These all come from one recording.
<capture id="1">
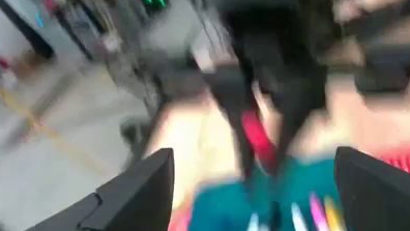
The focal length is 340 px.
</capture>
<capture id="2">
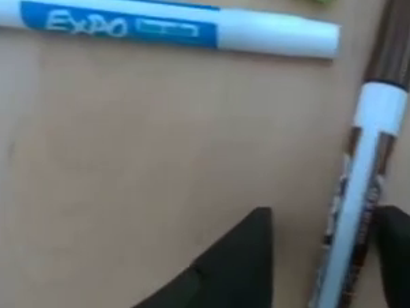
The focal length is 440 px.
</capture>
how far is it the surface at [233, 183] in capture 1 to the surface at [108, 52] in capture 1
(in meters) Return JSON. {"estimate_m": 3.93}
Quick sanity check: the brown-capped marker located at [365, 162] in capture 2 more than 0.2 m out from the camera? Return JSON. {"estimate": false}
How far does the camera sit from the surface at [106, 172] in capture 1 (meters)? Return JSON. {"estimate_m": 2.38}
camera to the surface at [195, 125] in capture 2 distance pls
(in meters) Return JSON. {"estimate_m": 0.10}
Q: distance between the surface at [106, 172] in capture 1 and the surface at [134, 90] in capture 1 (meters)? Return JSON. {"estimate_m": 0.71}
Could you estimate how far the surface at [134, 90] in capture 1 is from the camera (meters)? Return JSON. {"estimate_m": 2.76}
